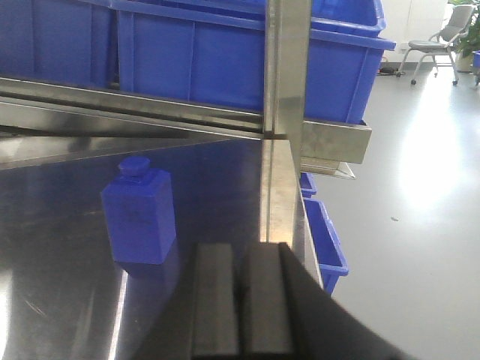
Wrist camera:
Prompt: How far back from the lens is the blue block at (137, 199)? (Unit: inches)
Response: 11.5

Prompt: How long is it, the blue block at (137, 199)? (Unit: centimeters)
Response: 9.2

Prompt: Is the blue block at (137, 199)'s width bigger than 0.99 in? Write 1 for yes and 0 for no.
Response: 1

